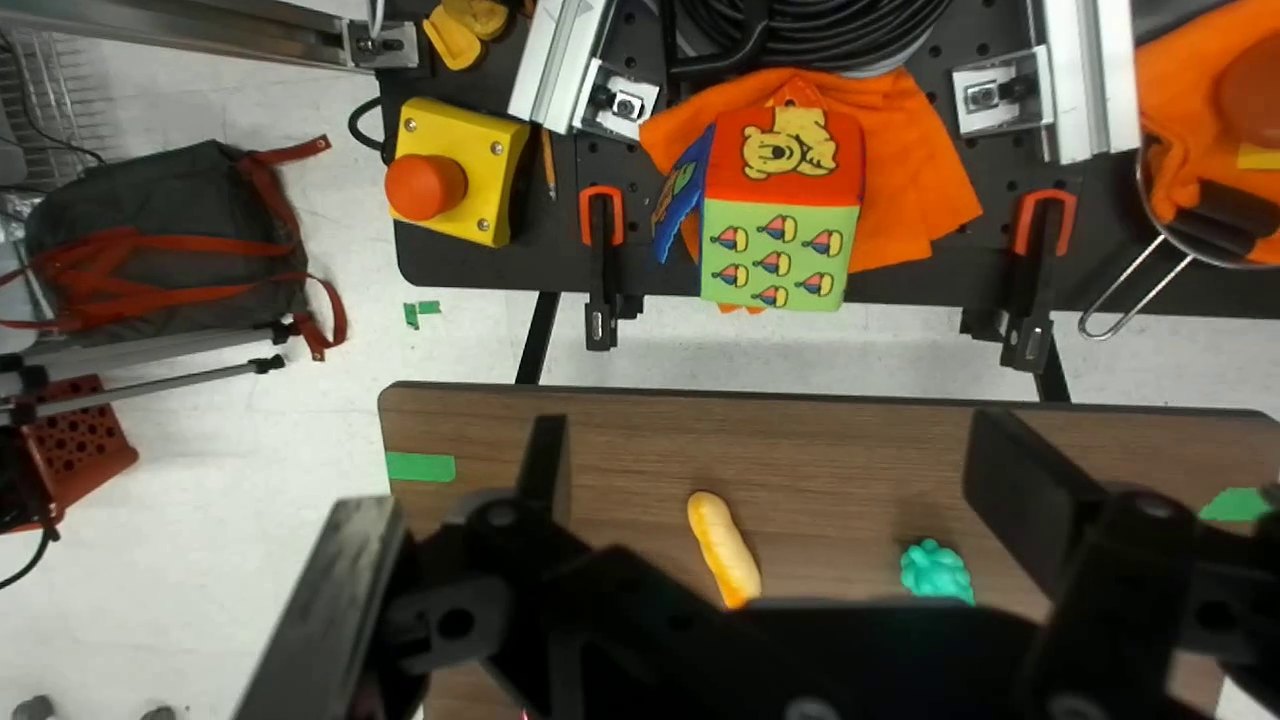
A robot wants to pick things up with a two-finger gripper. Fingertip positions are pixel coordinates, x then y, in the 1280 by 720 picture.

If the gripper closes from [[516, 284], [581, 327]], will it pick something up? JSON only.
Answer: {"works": false, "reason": "finger_hits_object"}

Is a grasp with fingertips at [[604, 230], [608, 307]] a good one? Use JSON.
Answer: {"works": false, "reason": "too_narrow"}

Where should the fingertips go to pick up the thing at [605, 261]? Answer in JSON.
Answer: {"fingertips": [[583, 265], [631, 267]]}

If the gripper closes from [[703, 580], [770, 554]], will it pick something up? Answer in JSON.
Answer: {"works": true}

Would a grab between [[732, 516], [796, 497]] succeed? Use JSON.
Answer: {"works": false, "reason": "finger_hits_object"}

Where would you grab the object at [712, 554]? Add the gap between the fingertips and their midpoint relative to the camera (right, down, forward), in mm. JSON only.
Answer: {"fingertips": [[693, 548], [754, 531]], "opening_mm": 50, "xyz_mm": [63, 136, 557]}

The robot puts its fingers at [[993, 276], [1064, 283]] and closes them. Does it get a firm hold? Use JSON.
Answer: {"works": true}

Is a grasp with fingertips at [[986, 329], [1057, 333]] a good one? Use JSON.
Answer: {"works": true}

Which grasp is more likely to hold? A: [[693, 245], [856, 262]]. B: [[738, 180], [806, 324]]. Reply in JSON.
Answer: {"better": "A", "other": "finger_hits_object"}

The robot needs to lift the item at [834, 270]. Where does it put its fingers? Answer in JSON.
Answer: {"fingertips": [[695, 241], [860, 236]]}

